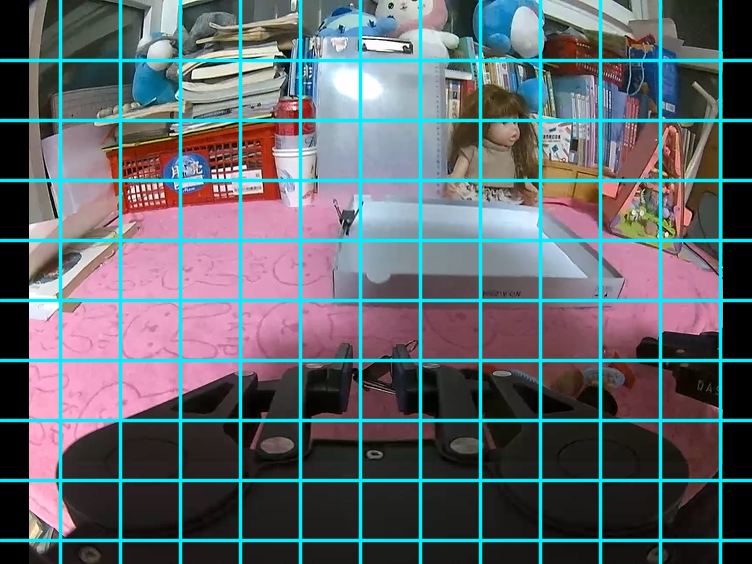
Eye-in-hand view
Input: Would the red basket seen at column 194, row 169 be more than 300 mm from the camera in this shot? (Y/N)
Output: Y
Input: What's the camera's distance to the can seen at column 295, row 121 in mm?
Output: 446 mm
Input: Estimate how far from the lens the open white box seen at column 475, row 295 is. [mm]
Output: 273 mm
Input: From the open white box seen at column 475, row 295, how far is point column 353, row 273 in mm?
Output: 108 mm
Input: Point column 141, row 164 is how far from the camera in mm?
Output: 496 mm
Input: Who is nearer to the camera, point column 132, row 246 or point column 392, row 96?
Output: point column 132, row 246
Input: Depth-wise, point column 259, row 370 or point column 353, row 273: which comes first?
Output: point column 259, row 370
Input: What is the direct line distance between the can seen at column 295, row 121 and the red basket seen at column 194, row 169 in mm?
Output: 234 mm
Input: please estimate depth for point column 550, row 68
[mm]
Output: 603 mm
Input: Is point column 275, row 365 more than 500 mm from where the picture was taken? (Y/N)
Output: N
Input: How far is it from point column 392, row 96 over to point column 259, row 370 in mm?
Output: 489 mm
